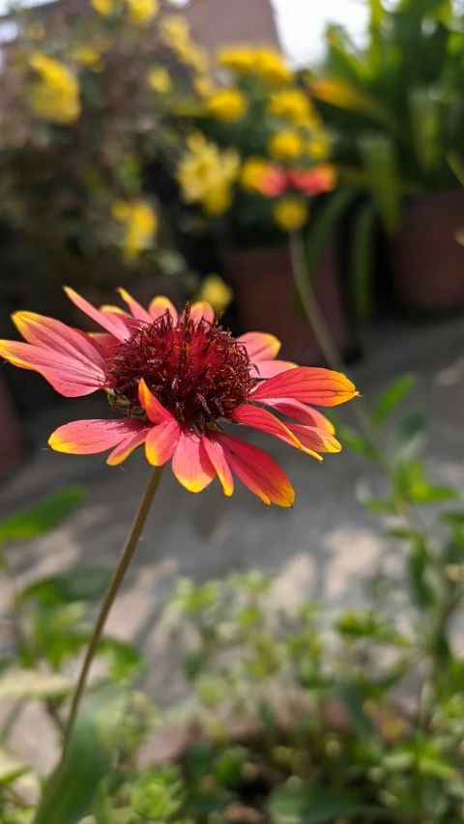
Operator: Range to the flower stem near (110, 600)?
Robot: 17cm.
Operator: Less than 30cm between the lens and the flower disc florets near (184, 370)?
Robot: Yes.
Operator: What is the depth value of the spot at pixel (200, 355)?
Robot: 18cm.
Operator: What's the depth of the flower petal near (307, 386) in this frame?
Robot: 17cm.
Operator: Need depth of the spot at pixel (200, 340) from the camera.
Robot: 18cm.
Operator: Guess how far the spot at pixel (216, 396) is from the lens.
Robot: 17cm.
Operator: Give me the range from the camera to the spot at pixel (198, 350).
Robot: 18cm.
